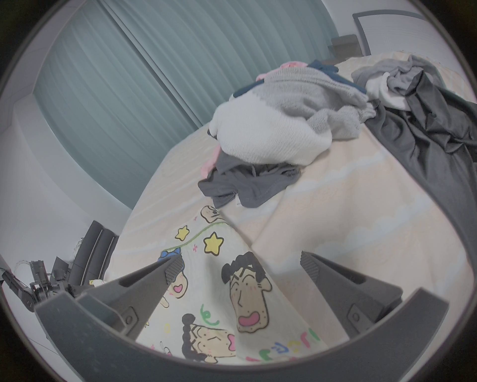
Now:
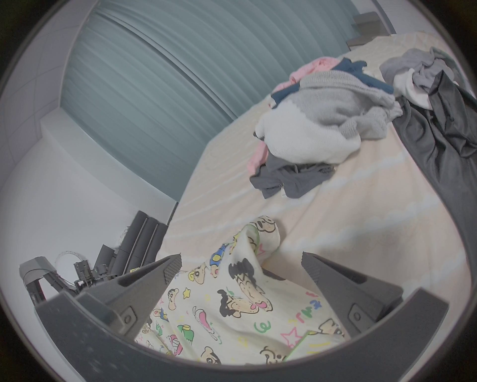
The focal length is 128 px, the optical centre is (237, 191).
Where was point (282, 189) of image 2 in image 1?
[236, 196]
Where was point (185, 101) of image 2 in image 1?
[151, 103]
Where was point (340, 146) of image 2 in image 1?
[307, 141]
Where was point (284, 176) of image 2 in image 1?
[238, 180]
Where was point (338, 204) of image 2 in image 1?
[308, 214]
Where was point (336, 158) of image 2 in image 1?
[303, 157]
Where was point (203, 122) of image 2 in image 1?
[168, 128]
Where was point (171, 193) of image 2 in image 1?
[128, 202]
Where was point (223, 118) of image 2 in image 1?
[189, 126]
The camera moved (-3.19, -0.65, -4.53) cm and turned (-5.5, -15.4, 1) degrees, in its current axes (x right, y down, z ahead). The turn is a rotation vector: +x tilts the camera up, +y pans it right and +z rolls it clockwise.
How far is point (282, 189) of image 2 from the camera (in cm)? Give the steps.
In image 1: (236, 196)
Lens distortion: small
With the camera's turn undone = (236, 196) rotated by (5.5, 15.4, -1) degrees = (271, 183)
Disparity in x = 271 - 282 = -11 px
Pixels from centre = 271 - 237 = 34 px
Depth = (focal length * move right - pixels from centre * move ahead) / disparity = (128 * (-3.19) - 34 * (-4.53)) / (-11) = (-408.32 - (-154.02)) / (-11) = -254.3 / (-11) = 23.1 cm
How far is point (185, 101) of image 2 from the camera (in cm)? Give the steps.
In image 1: (151, 103)
Lens distortion: too large to triangulate
Depth ~ 102.3 cm
